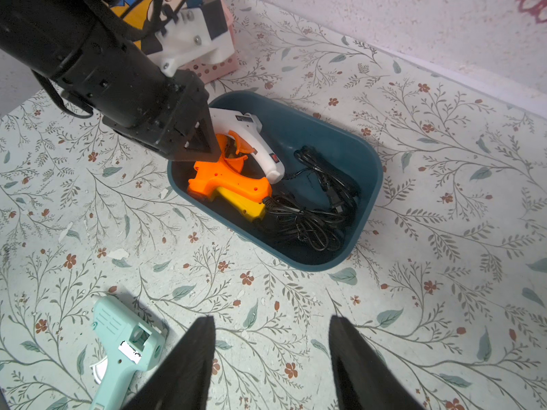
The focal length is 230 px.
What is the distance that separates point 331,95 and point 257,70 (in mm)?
147

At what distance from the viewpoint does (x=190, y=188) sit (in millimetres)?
306

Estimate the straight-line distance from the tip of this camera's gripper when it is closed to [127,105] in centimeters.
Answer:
18.8

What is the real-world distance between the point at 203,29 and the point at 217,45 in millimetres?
19

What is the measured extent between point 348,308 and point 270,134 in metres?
0.257

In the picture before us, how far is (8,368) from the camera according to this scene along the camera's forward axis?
0.929 feet

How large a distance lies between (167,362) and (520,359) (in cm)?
35.4

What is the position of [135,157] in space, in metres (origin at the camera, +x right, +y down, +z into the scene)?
(-0.231, -0.075, 0.380)

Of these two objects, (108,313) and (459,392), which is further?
(108,313)

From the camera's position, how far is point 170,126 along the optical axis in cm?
19.7

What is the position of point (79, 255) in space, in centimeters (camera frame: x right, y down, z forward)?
(-28.0, 6.7, 32.8)

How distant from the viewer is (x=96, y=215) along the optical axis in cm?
34.8

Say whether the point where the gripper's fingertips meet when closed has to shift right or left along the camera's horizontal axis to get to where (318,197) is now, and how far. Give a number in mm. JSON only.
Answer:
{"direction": "right", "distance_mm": 63}

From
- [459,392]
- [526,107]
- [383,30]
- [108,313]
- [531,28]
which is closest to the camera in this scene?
[459,392]

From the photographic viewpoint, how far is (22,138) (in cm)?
41.8

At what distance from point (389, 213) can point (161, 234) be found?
0.318m

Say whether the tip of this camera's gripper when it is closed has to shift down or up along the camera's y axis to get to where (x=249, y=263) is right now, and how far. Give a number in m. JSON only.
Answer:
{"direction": "down", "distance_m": 0.022}

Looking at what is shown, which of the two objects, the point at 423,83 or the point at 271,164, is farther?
the point at 423,83

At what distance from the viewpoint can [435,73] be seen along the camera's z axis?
387 millimetres

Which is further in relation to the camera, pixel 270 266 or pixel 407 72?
pixel 407 72

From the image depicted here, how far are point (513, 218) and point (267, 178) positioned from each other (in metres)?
0.314

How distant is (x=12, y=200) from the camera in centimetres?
37.1

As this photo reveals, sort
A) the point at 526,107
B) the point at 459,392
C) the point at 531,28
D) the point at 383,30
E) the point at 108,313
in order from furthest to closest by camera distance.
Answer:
the point at 383,30 > the point at 526,107 > the point at 531,28 > the point at 108,313 > the point at 459,392

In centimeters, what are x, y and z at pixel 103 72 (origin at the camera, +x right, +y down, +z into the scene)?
(-11.9, -8.6, 15.6)

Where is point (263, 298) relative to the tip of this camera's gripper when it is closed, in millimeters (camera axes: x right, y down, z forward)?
(-12, 59, 190)

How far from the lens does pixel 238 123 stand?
296 millimetres

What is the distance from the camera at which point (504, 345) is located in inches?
9.82
